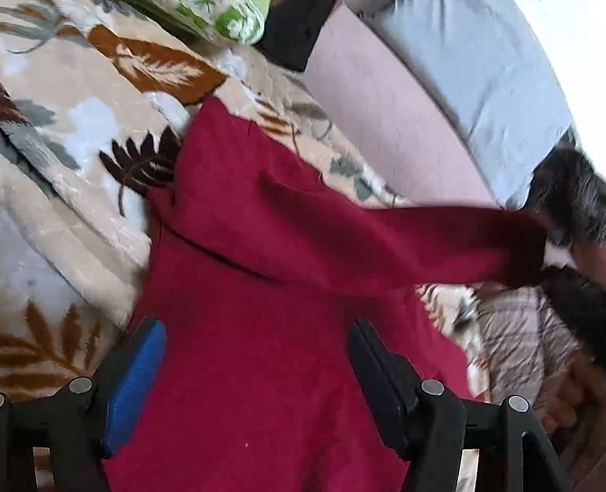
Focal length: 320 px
distance from camera to the spot at (186, 121) in centimetres? Format: JSON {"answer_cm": 26.5}
Is the spot at (426, 401) farther from the camera than the spot at (282, 319)? Format: JSON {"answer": false}
So is the spot at (193, 419) further from the camera than 10 centimeters, would you say? Format: JSON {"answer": true}
